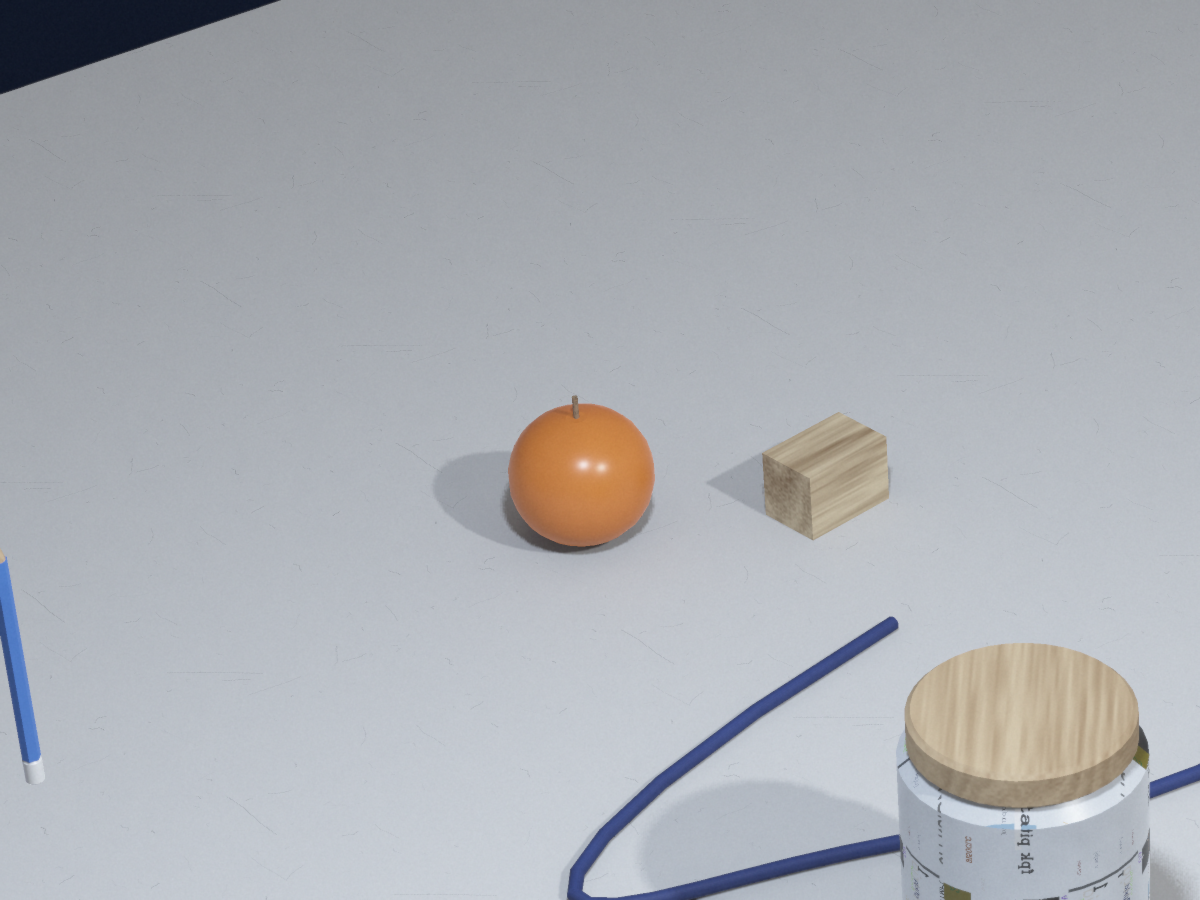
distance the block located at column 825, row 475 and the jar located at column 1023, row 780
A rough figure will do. Around 0.4 meters, point to point.
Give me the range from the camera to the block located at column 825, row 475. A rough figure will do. I'd say 1.8 meters.
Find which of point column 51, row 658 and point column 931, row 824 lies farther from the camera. My answer is point column 51, row 658.
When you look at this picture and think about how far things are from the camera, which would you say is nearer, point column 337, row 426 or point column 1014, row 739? Point column 1014, row 739 is the nearer one.
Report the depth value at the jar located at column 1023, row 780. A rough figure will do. Estimated at 1.5 meters.
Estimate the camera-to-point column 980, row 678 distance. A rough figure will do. Its depth is about 1.5 meters.
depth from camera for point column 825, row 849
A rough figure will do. Roughly 1.6 meters from the viewpoint.
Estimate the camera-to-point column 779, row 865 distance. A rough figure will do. Around 1.6 meters.
